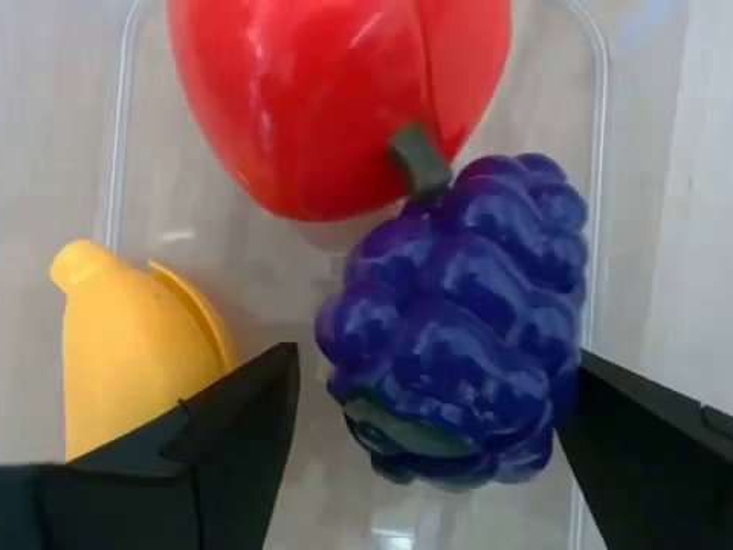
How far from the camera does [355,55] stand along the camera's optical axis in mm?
75

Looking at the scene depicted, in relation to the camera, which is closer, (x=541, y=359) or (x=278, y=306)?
(x=541, y=359)

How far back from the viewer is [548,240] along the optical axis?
8.1cm

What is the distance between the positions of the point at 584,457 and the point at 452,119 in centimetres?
6.5

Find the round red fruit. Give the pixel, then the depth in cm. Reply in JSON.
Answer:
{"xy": [339, 92], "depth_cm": 7.7}

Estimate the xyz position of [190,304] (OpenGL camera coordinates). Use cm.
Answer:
(-3.7, -0.6, -10.4)

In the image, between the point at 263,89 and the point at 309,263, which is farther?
the point at 309,263

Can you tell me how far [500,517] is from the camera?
0.121m

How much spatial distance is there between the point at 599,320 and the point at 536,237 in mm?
54

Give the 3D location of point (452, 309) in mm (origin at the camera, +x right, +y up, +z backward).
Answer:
(13, -5, -77)

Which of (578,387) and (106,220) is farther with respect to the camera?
(106,220)

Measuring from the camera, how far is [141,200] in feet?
0.401

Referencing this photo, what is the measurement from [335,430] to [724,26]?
141 millimetres

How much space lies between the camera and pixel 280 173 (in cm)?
8.4

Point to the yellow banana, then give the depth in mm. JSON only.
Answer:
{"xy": [133, 352], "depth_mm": 92}

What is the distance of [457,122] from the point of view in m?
0.088

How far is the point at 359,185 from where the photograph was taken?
8.7 centimetres

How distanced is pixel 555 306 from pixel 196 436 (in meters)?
0.057

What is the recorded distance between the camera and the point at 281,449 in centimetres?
9.1
